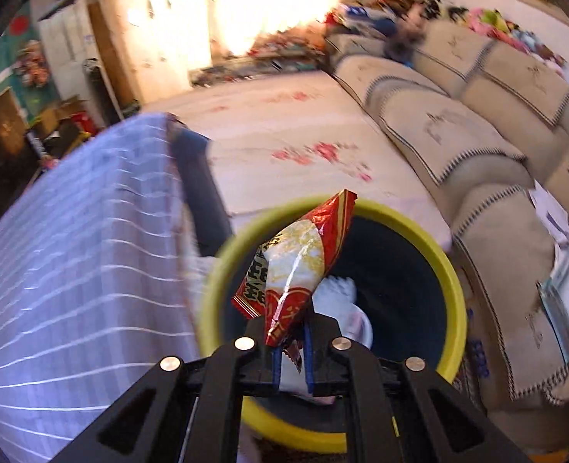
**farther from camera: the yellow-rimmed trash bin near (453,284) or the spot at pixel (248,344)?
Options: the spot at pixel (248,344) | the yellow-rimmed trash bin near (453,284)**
the yellow-rimmed trash bin near (453,284)

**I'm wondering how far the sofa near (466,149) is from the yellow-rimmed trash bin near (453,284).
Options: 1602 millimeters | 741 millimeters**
741 millimeters

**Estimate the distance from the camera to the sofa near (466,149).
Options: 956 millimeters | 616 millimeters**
616 millimeters

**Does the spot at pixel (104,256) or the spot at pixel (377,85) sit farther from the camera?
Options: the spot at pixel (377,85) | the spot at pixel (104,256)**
the spot at pixel (377,85)

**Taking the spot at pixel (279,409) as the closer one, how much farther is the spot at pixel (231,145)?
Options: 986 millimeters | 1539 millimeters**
986 millimeters

